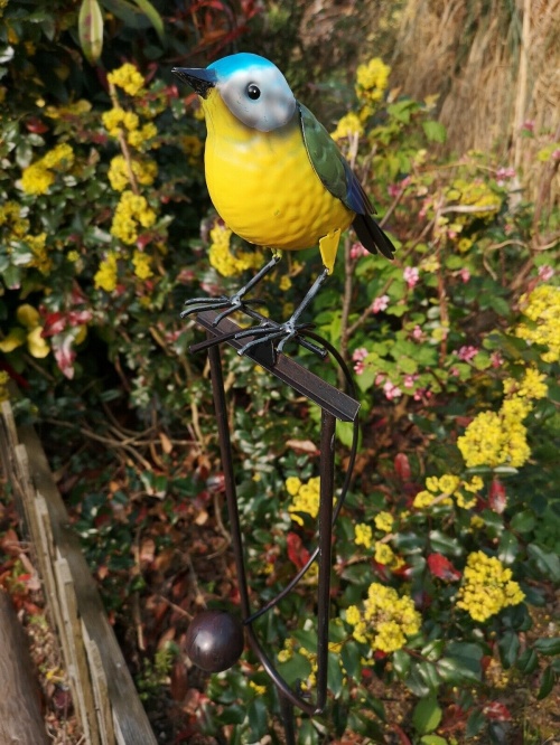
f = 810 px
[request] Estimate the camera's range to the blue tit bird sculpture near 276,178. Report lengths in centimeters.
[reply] 41.6 cm
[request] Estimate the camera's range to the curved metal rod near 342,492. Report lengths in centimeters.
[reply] 54.8 cm
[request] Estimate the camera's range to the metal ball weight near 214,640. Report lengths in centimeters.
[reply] 54.5 cm
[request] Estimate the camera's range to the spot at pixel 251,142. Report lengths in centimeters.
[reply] 41.2 cm
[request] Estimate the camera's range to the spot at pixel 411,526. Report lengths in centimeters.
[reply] 68.5 cm
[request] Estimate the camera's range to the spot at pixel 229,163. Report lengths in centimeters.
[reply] 41.8 cm
